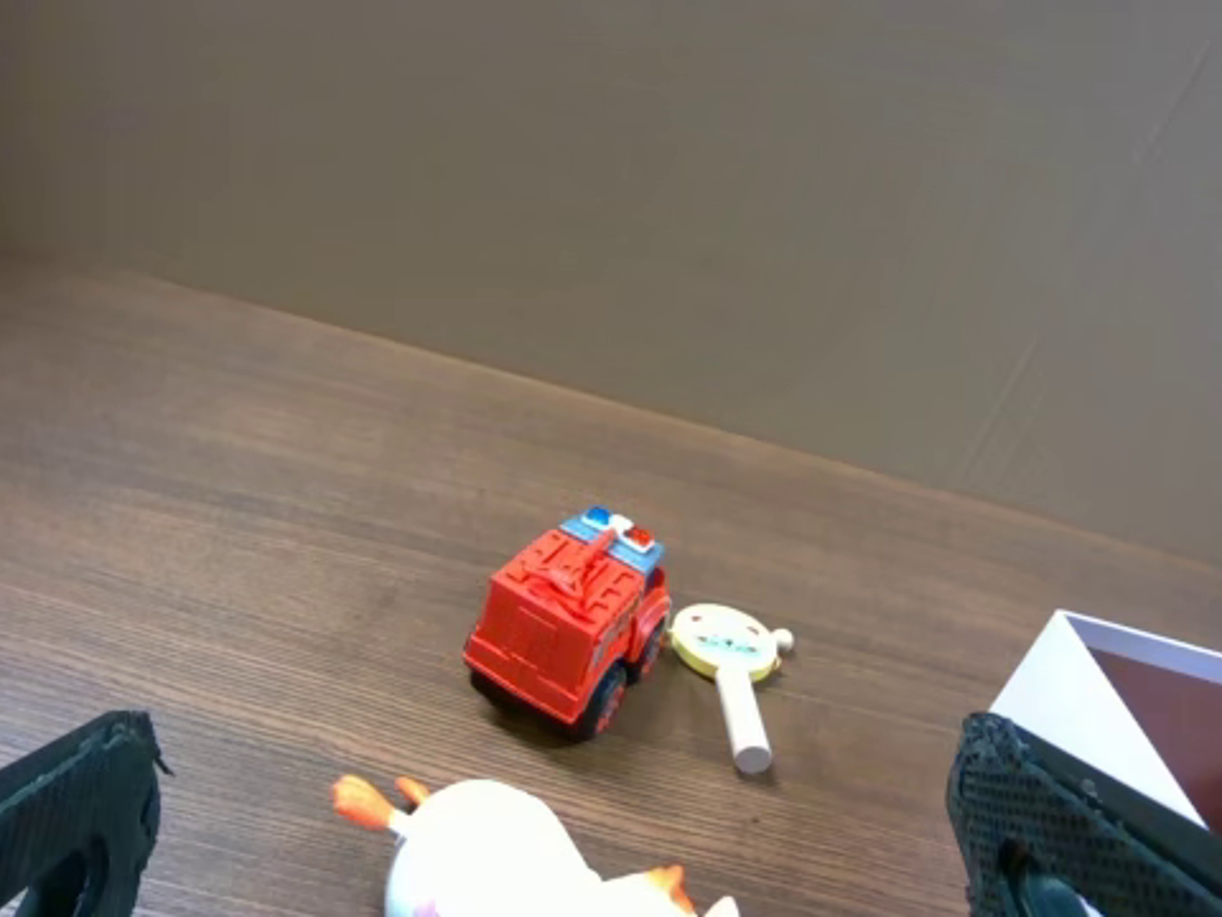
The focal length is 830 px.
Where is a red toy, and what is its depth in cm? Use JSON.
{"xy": [576, 607], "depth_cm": 29.8}
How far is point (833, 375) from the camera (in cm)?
59.8
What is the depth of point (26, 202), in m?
0.619
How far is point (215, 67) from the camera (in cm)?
55.5
